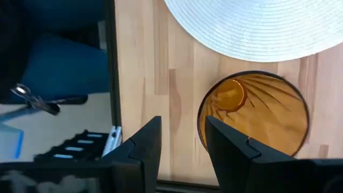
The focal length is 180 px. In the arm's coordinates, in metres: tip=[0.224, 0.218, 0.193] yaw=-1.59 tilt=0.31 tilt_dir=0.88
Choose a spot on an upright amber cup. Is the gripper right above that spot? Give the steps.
Upright amber cup: at (252, 115)
Going straight down, the gripper lands at: (205, 87)
Offset right in the picture ~ 0.080 m
Offset up in the picture ~ -0.046 m
Picture right, in the arm's axes = (cos(yaw), sin(yaw)) = (cos(-1.59), sin(-1.59)) = (-0.019, -1.000)
Picture up, in the arm's axes = (-sin(yaw), cos(yaw)) = (1.000, -0.019)
Move = offset right * picture right + offset up * picture up = 0.080 * (-0.019, -1.000) + (-0.046) * (1.000, -0.019) = (-0.048, -0.079) m
New position = tip + move = (0.224, 0.218) + (-0.048, -0.079) = (0.176, 0.139) m
Length of the move = sqrt((-0.048)**2 + (-0.079)**2) = 0.092 m
Lined up (within 0.02 m)? 0.092 >= 0.02, so no
